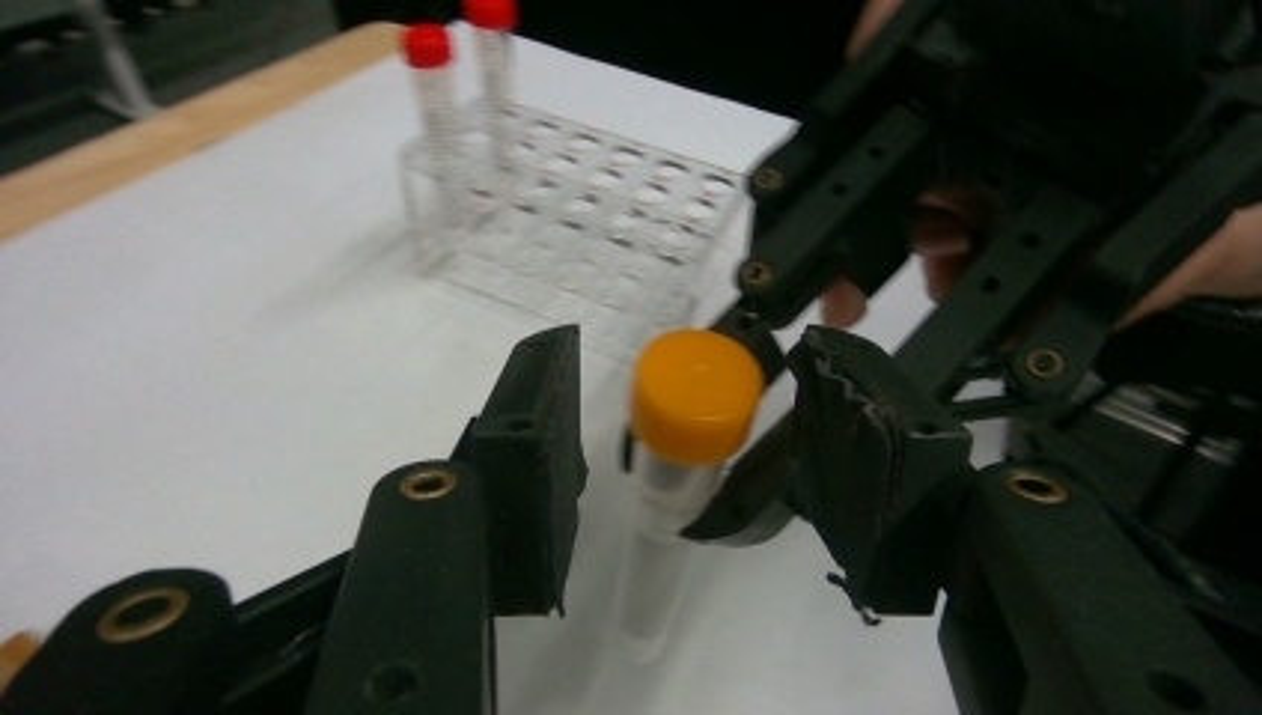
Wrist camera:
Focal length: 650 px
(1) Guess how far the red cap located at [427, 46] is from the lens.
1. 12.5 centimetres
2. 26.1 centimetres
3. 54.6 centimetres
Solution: 2
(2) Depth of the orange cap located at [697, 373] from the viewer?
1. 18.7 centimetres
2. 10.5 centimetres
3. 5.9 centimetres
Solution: 2
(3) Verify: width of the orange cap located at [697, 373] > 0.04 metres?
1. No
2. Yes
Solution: 1
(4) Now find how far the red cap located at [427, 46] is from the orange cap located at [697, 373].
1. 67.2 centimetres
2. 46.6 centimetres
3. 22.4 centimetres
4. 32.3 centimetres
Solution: 3
